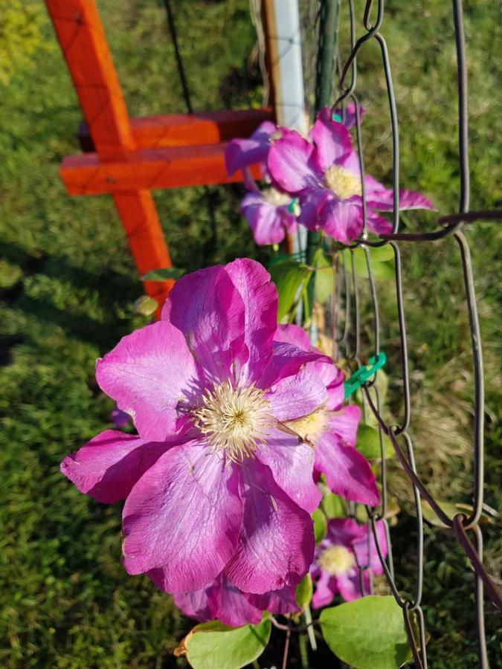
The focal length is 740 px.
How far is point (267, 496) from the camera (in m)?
0.305
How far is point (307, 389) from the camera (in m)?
0.315
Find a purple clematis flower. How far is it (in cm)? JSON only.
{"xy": [210, 438], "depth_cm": 31.5}
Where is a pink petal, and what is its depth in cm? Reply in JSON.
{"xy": [183, 519], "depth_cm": 29.6}
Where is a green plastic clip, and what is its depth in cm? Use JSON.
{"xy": [364, 374], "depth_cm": 37.8}
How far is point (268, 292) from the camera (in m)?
0.304
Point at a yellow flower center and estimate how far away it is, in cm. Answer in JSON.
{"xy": [234, 420], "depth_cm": 31.3}
